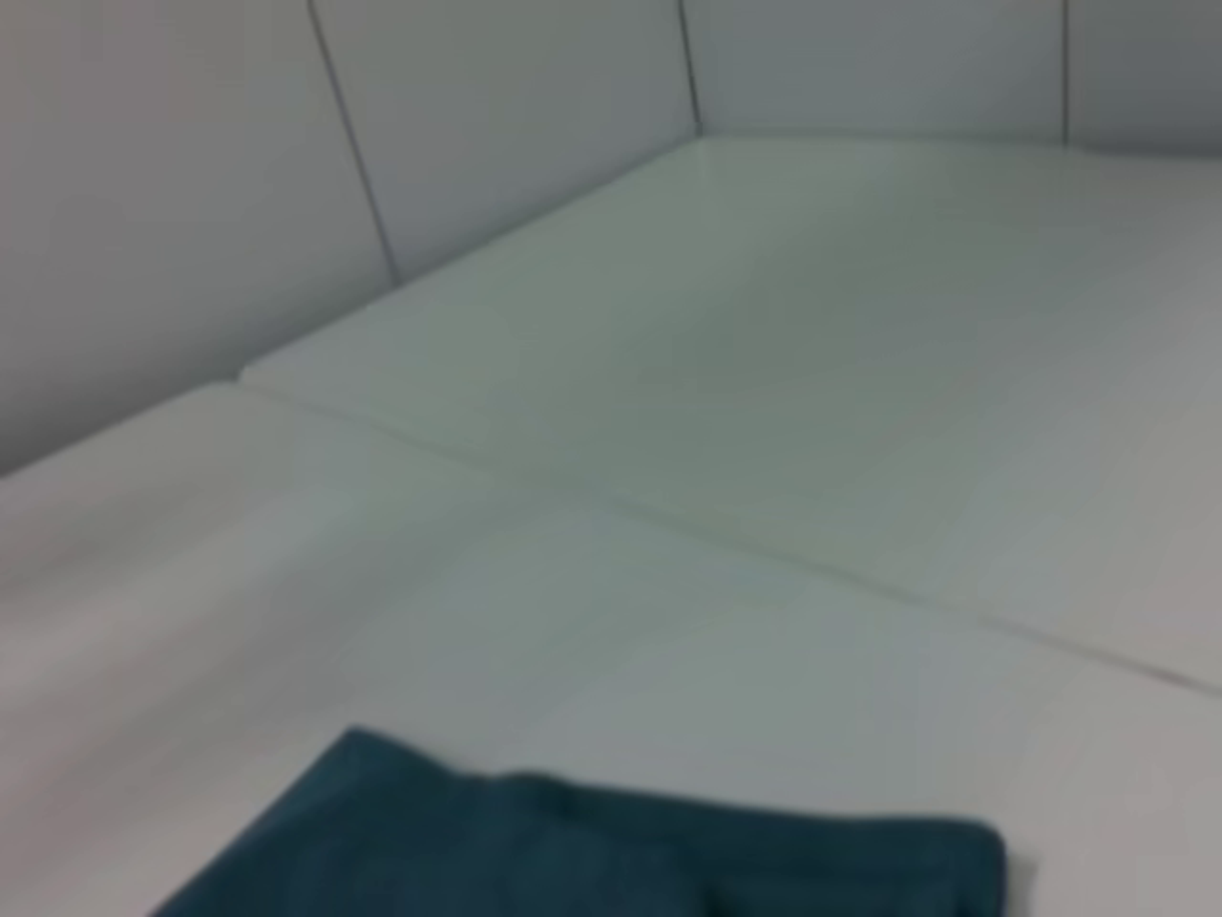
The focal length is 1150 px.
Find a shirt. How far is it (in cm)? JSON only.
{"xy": [573, 853], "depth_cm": 39.7}
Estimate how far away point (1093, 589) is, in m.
0.472
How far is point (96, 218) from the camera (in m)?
0.855
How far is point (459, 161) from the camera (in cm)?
104.9
